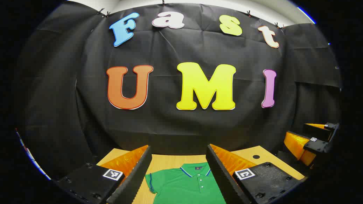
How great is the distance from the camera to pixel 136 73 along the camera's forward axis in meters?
0.597

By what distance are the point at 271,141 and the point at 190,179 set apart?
0.625m

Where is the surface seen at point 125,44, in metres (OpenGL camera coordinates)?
(-0.376, 0.437, -0.589)

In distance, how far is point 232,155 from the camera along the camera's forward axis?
0.104 meters

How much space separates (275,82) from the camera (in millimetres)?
555

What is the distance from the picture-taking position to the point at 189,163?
0.531 m

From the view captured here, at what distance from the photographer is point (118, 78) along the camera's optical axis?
588 millimetres

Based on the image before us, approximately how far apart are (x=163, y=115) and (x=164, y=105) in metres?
0.068

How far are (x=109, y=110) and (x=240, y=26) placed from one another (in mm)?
1183

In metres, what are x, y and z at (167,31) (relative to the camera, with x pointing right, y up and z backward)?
(-0.092, 0.518, -0.589)

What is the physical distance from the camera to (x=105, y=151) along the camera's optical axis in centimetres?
61.3

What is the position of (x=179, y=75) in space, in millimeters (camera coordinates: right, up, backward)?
(-13, 166, -601)

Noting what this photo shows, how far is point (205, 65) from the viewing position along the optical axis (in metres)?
0.600

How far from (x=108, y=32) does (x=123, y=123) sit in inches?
31.76

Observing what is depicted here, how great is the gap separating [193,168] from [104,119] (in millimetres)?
616

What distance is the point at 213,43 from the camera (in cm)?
60.2

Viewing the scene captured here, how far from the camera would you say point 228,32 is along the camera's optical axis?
603mm

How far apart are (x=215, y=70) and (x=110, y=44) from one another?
758 millimetres
